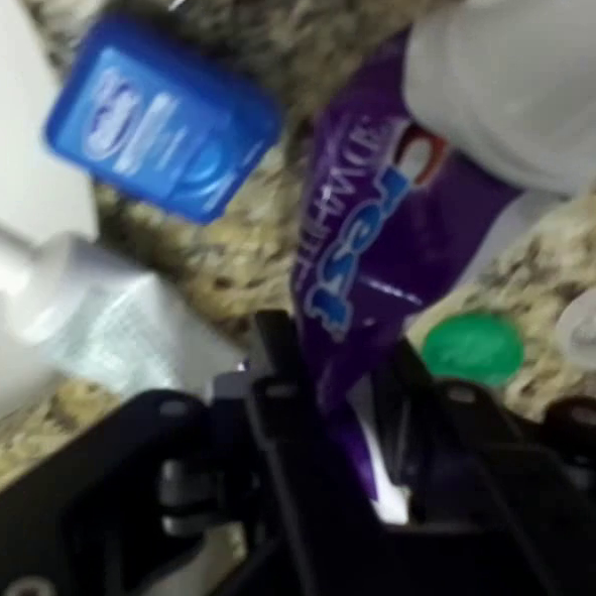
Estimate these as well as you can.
Suppose the image were accidentally flipped left-to-right. On which side of centre would the rectangular blue plastic floss box at x=162, y=123 then be, left or right?
Answer:
right
To put the green cap at x=471, y=350 dead centre, is aiming the camera a bit more to the left the correct fix?
Answer:
no
